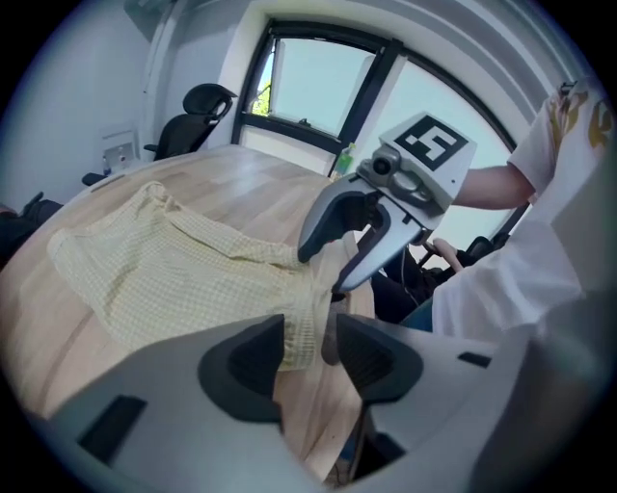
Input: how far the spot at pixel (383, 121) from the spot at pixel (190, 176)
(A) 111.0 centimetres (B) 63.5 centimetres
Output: A
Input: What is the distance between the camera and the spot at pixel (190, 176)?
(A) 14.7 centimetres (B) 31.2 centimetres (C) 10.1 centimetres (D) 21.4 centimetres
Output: B
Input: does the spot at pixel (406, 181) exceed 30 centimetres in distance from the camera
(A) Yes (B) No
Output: B
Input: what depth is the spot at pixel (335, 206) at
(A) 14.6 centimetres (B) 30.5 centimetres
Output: A
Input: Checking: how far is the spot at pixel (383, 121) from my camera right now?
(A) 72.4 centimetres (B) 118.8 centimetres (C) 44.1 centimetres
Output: A
